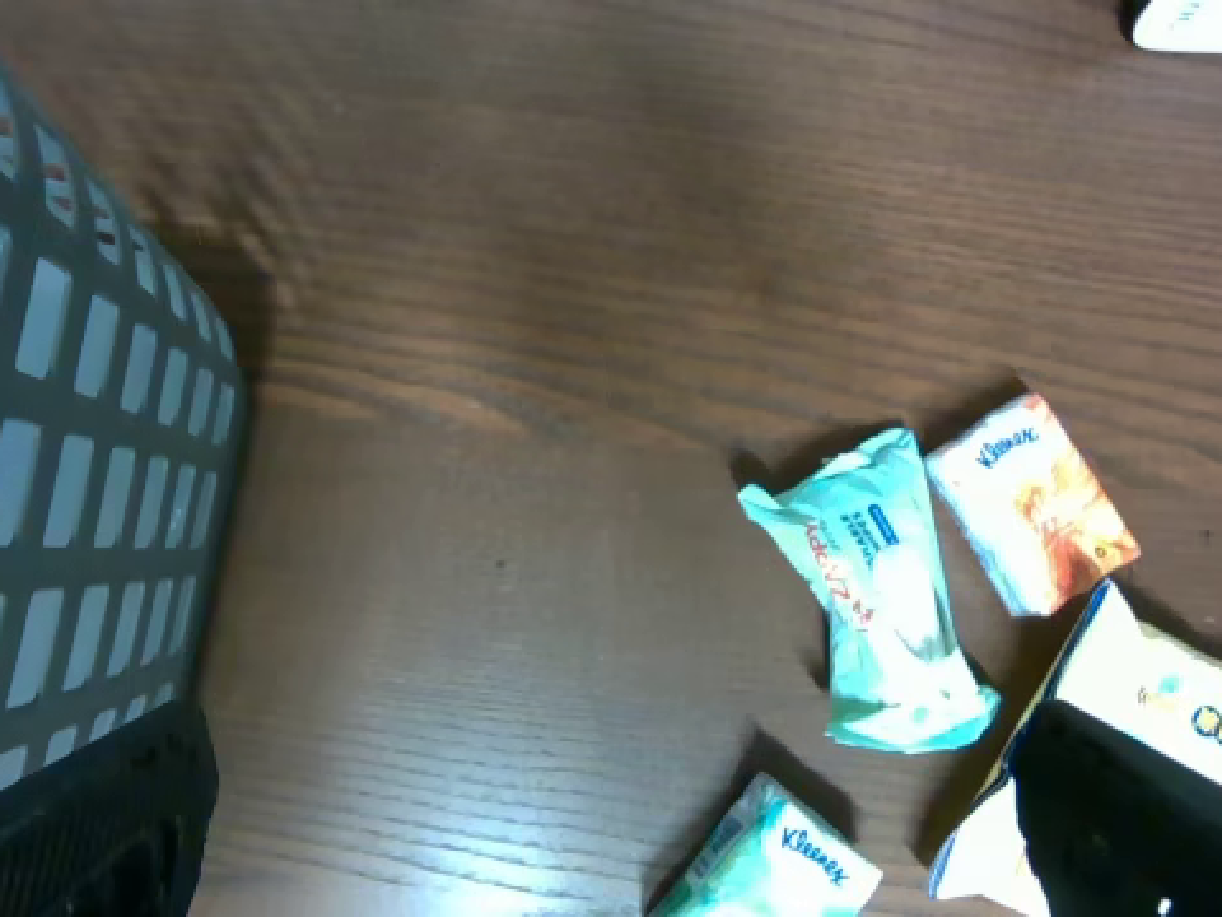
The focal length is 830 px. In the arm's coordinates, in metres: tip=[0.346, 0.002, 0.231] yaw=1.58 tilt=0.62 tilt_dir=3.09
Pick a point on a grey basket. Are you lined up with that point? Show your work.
Grey basket: at (19, 398)
Spot straight below the gripper: (577, 639)
Gap right in the image ≈ -0.117 m
Gap up in the image ≈ 0.056 m
Image right, in the arm's axes = (cos(yaw), sin(yaw)) = (cos(1.58), sin(1.58)) = (-0.009, 1.000)
Image up, in the arm's axes = (-sin(yaw), cos(yaw)) = (-1.000, -0.009)
Move = gap right × image right + gap up × image up = -0.117 × (-0.009, 1.000) + 0.056 × (-1.000, -0.009) = (-0.055, -0.118) m
Goal = tip + move = (0.346, 0.002) + (-0.055, -0.118) = (0.291, -0.116) m
Length of the move = √((-0.055)² + (-0.118)²) = 0.130 m
Lined up (within 0.02 m)? 0.130 ≥ 0.02, so no
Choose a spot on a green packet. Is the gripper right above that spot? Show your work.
Green packet: at (849, 523)
Spot straight below the gripper: (577, 639)
Gap right in the image ≈ 0.099 m
Gap up in the image ≈ 0.045 m
Image right, in the arm's axes = (cos(yaw), sin(yaw)) = (cos(1.58), sin(1.58)) = (-0.009, 1.000)
Image up, in the arm's axes = (-sin(yaw), cos(yaw)) = (-1.000, -0.009)
Move = gap right × image right + gap up × image up = 0.099 × (-0.009, 1.000) + 0.045 × (-1.000, -0.009) = (-0.046, 0.099) m
Goal = tip + move = (0.346, 0.002) + (-0.046, 0.099) = (0.300, 0.101) m
Length of the move = √((-0.046)² + 0.099²) = 0.109 m
Lined up (within 0.02 m)? 0.109 ≥ 0.02, so no
